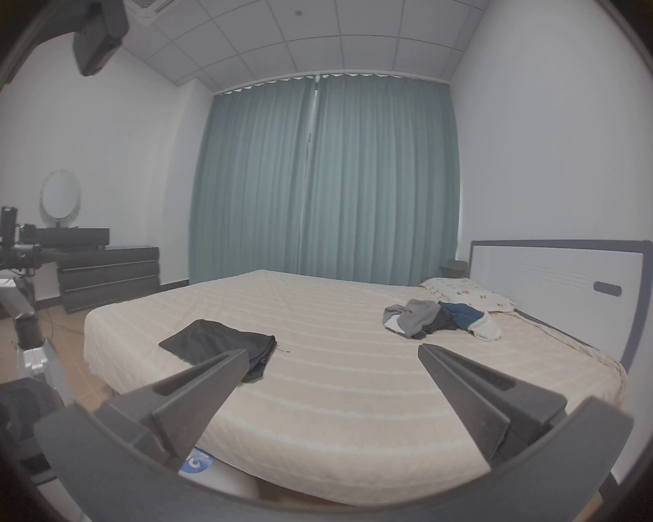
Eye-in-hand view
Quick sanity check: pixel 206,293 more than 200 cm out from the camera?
No.
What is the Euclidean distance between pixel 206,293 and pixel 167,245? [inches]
67.7 in.
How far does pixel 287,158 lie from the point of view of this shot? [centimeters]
191.2 cm.
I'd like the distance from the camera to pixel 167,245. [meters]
1.904 m.
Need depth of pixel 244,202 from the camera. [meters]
2.045 m.
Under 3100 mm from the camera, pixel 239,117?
Yes.
